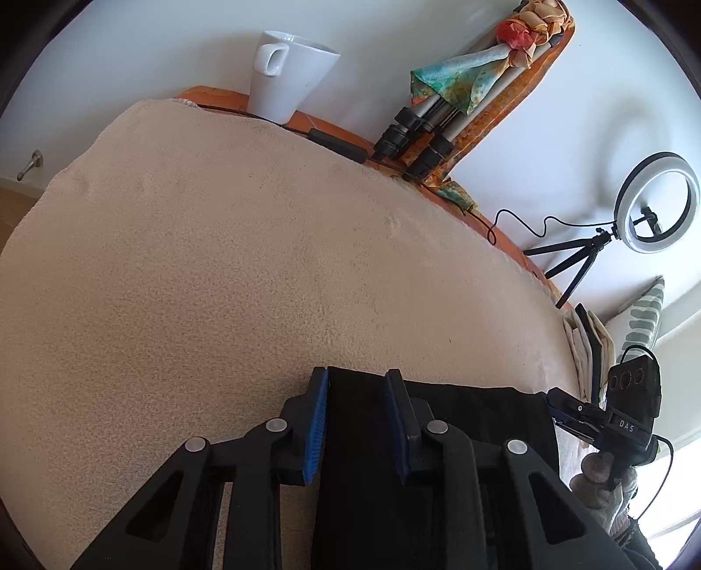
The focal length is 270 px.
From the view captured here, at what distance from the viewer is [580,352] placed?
0.362m

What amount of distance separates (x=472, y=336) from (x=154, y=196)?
0.253 metres

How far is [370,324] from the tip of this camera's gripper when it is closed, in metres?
0.037

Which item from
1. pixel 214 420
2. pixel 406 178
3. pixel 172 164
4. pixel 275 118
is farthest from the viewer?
pixel 406 178

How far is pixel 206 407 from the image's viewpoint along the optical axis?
0.093 meters

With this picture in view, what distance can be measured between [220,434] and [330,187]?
0.612ft

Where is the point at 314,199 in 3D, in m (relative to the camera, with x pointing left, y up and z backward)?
(0.028, 0.076, -0.184)

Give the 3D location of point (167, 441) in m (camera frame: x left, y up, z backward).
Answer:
(0.074, -0.054, -0.077)

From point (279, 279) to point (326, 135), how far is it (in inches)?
7.57

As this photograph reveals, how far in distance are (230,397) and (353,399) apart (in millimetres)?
56

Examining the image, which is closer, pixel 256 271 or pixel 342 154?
pixel 256 271

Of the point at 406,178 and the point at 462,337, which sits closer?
the point at 462,337

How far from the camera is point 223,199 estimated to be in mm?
143

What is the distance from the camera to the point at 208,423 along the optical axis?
9.0cm

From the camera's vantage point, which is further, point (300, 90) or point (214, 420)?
point (300, 90)

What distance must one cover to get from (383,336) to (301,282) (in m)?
0.057

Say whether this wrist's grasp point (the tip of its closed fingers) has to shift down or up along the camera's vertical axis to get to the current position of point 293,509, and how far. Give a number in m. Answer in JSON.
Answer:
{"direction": "down", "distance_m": 0.054}

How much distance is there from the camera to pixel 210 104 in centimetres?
19.0

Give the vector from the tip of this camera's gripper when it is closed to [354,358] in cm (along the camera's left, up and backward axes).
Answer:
(-0.1, 0.6, -1.1)

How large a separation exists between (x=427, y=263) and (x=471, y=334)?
71mm

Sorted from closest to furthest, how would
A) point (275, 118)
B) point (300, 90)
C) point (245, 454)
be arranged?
point (245, 454)
point (300, 90)
point (275, 118)

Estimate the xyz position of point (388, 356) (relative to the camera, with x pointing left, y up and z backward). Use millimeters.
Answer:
(-20, -31, -154)

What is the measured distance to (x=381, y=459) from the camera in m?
0.111

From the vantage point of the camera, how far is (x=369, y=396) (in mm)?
127

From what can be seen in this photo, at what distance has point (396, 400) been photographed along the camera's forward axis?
8.8 cm

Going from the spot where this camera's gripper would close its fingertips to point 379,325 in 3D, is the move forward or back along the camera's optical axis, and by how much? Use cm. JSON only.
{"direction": "forward", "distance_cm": 3.0}

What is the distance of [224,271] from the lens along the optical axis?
125mm
